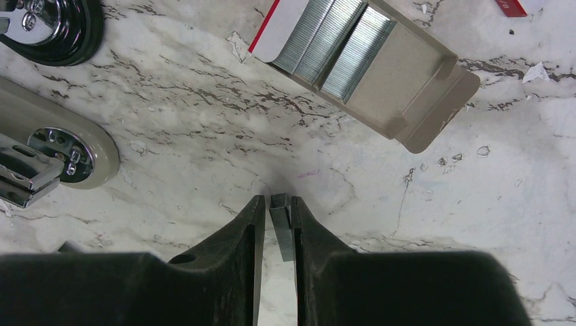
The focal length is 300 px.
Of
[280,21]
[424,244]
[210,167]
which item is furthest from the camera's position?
[424,244]

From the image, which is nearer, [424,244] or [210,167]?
[210,167]

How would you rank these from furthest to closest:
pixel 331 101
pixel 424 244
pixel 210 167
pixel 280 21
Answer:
pixel 424 244, pixel 210 167, pixel 331 101, pixel 280 21

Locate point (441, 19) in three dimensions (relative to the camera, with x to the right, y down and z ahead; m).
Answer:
(0.059, -0.056, 0.113)

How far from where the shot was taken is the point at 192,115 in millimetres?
133

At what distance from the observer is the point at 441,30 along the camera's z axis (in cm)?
11.4

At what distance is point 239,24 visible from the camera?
115mm

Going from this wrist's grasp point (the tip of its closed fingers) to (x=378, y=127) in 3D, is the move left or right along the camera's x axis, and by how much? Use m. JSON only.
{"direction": "right", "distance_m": 0.045}

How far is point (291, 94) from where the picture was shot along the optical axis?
0.13 metres

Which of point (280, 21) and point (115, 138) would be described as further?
point (115, 138)

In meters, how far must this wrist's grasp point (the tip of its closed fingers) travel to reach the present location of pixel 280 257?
0.04

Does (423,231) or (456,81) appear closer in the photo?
(456,81)

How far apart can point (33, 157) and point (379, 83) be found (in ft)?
0.47

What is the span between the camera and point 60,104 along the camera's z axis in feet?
0.43

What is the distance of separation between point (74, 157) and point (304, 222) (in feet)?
0.36

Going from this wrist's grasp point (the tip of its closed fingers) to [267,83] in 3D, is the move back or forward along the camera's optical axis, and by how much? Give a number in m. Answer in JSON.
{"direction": "back", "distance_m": 0.024}

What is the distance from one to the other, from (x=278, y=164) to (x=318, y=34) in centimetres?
6.1

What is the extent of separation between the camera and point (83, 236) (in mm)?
168

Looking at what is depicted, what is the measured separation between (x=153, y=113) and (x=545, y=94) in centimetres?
17.2

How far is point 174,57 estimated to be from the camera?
12.1 centimetres

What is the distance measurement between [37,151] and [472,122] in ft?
0.61

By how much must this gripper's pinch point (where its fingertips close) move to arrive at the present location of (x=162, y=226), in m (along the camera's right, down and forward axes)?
(-0.066, 0.016, 0.015)

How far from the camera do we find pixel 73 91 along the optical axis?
5.05 inches

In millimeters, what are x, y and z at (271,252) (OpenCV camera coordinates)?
(-11, 52, 172)

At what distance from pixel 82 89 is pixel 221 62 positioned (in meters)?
0.06

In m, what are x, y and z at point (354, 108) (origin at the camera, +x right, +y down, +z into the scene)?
(0.028, -0.024, 0.128)

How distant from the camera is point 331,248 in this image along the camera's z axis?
82mm
